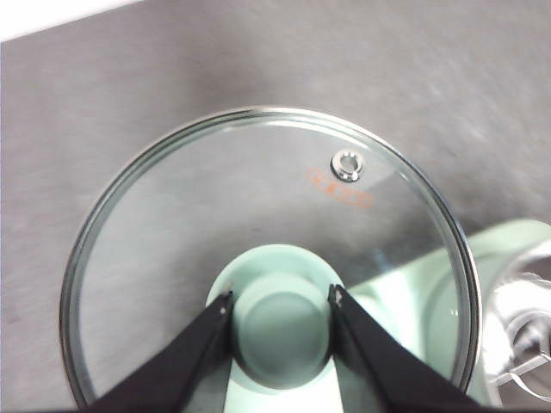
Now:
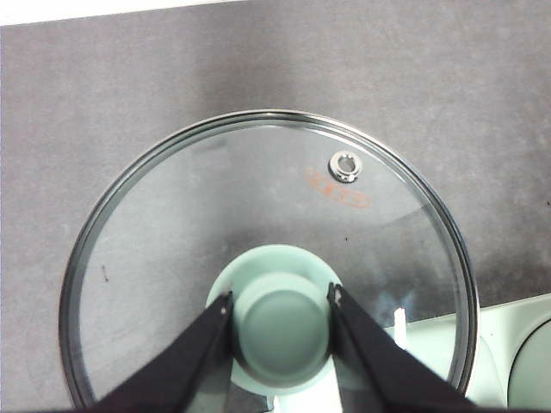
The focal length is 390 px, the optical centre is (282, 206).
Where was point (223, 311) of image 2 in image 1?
on the gripper
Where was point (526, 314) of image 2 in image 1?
[431, 270]
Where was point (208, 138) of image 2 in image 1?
moved
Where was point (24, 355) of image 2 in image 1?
out of view
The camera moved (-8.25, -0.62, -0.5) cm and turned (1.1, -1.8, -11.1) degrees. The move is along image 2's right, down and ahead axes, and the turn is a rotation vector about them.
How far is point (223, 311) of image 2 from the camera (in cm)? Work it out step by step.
Same point in image 1: it moves with the camera, so can't triangulate
Depth by eye ≈ 10.3 cm
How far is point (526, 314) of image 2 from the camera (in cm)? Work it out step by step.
Same point in image 1: (431, 270)
Lens distortion: small
Corrected for the turn = (431, 270) rotated by (-1.1, 1.8, 11.1) degrees = (430, 308)
Parallax in x = 430 - 526 = -96 px
Pixels from centre = 430 - 282 = 148 px
Depth = (focal length * move right - pixels from centre * move ahead) / parallax = (390 * (-8.25) - 148 * (-0.5)) / (-96) = (-3217.5 - (-74)) / (-96) = -3143.5 / (-96) = 32.7 cm
